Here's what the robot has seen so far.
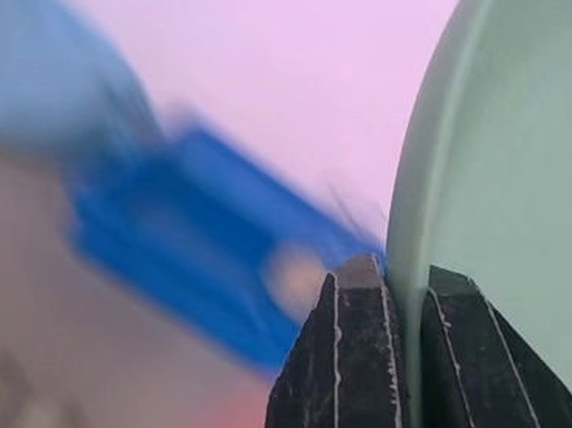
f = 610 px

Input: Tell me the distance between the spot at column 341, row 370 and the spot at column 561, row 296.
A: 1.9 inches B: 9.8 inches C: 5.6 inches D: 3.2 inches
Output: D
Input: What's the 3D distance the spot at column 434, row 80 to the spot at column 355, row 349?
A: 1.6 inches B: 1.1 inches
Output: A
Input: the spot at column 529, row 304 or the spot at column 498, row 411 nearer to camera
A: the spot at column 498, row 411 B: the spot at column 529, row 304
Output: A
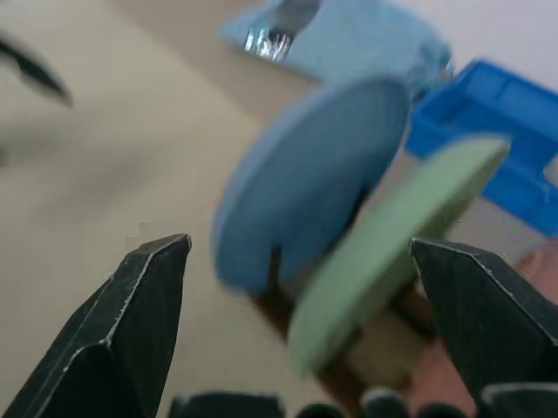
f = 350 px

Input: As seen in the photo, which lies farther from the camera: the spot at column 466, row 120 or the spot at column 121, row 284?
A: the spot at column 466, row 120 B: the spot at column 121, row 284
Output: A
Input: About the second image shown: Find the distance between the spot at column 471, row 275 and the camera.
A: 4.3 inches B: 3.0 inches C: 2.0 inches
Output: B
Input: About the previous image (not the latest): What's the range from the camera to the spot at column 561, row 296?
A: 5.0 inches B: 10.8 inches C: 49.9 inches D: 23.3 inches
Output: A
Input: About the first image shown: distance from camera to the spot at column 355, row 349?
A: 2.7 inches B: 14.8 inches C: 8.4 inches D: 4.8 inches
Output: A
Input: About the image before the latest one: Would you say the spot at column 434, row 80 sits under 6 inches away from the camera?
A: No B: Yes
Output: B
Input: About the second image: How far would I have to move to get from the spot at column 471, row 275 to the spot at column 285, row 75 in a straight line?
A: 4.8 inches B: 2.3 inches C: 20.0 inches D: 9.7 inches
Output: C
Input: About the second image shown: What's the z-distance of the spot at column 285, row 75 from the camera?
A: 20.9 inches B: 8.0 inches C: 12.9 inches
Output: A
